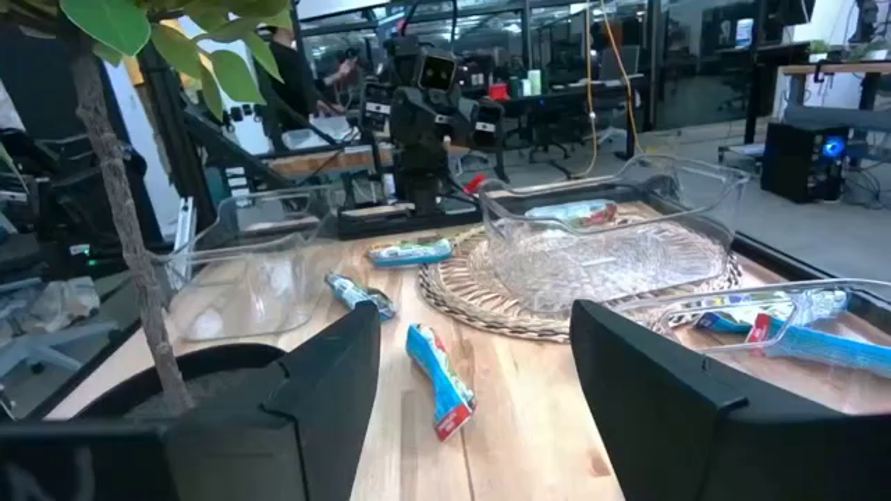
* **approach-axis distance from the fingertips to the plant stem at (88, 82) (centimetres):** 8.1
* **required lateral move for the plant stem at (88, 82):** left
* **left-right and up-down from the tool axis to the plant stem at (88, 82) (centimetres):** left by 14.1, up by 5.4
